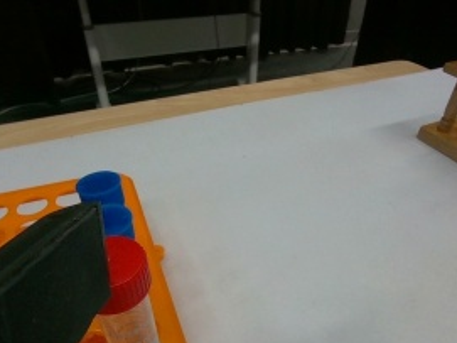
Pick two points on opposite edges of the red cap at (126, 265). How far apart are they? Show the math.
Actual size ≈ 2.1 cm
Edge pixels: (123, 311), (129, 239)
Size in the image = √((129 − 123)² + (311 − 239)²) = 72 px
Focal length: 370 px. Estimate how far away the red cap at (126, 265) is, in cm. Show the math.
Depth = focal length × actual size ÷ size in the image = 370 × 2.1 ÷ 72 = 10.8 cm
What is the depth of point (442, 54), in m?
1.168
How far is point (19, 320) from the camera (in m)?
0.057
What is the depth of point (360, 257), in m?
0.272
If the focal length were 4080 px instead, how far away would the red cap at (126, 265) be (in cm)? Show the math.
Depth = focal length × actual size ÷ size in the image = 4080 × 2.1 ÷ 72 = 119.0 cm
